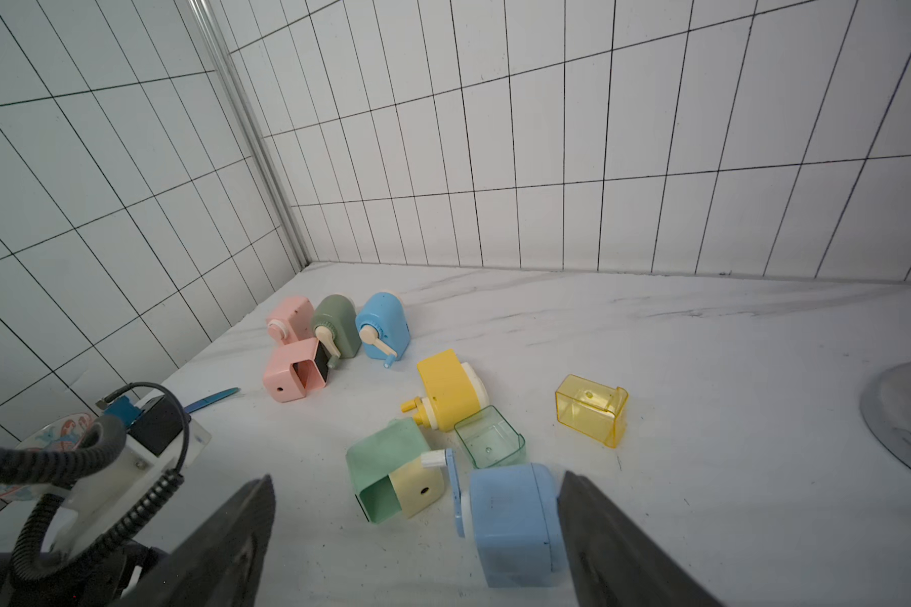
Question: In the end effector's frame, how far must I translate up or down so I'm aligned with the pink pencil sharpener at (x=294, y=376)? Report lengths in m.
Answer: It's 0.209 m down in the gripper's frame.

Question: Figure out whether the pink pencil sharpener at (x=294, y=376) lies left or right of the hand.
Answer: My answer: left.

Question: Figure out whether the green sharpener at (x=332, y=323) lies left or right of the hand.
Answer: My answer: left.

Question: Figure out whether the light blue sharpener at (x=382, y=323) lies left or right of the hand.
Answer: My answer: left.

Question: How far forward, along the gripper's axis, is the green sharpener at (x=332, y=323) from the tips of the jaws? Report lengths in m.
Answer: Around 0.380 m forward.

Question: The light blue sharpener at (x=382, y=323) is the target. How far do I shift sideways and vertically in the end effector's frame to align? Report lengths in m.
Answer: The gripper should go 0.047 m left and 0.148 m down.

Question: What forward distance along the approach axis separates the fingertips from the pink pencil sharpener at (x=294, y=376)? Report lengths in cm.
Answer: About 32.0 cm along the axis.

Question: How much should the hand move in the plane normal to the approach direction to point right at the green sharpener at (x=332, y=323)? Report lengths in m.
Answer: The alignment correction needed for the green sharpener at (x=332, y=323) in the gripper's frame is 0.126 m left and 0.165 m down.

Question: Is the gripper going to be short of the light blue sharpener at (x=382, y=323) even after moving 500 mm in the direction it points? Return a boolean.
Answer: False

